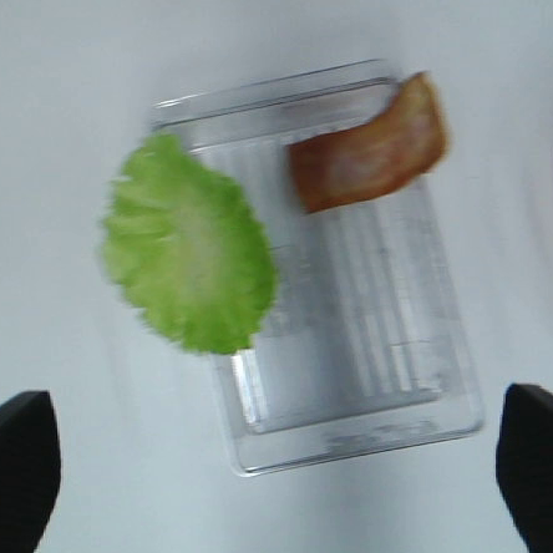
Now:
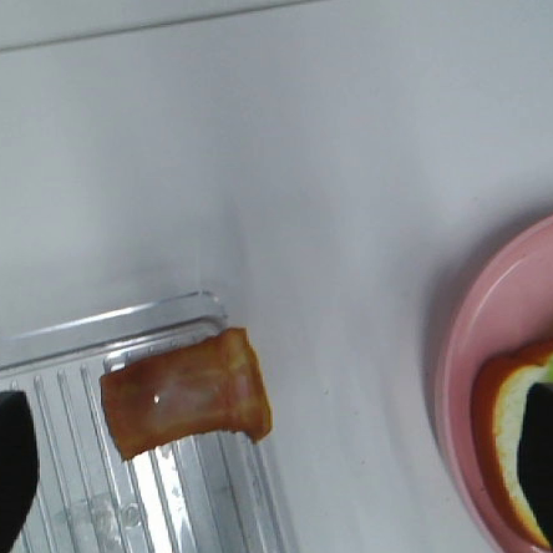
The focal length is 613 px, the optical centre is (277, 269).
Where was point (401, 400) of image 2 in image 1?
[539, 187]
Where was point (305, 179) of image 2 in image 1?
out of view
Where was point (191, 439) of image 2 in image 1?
[356, 207]
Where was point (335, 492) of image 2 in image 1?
[476, 260]
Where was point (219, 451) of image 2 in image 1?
[379, 219]
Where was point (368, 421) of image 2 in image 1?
[507, 203]
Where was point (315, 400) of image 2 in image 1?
[462, 183]
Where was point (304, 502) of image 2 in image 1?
[448, 267]
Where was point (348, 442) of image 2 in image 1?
[489, 220]
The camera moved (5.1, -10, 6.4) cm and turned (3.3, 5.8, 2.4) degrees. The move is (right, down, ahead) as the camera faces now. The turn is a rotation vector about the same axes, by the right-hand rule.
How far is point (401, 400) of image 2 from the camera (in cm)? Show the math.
Match in image 1: (539, 187)
Lens distortion: small
With the camera's turn undone = (539, 187) rotated by (-3.3, -5.8, -2.4) degrees = (464, 216)
Parallax in y = 216 - 400 = -184 px
Pixels from centre = 216 - 269 = -53 px
Depth = (focal length * move down - pixels from centre * move ahead) / parallax = (613 * (-10) - (-53) * 6.4) / (-184) = (-6130 - (-339.2)) / (-184) = -5790.8 / (-184) = 31.5 cm
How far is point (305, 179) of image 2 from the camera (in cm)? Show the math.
Match in image 1: out of view, so can't triangulate
Estimated depth: about 32.1 cm
